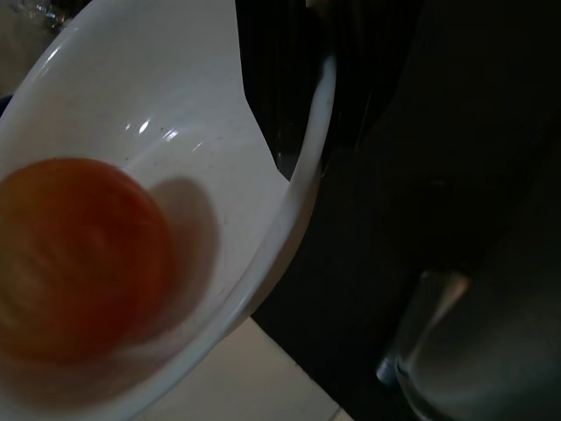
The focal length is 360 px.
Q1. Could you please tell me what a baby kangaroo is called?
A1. A joey

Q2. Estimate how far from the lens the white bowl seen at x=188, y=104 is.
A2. Looks like 6.0 inches.

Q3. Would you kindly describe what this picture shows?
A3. A round orange-red item sits in a glossy white bowl, with dark gripper fingers at the bowl's rim and a shiny metallic object off to one side on a dark surface.

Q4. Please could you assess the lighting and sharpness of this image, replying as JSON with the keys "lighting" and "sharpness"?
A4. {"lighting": "dim", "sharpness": "somewhat blurry"}

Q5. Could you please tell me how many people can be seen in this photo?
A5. There are no people in view.

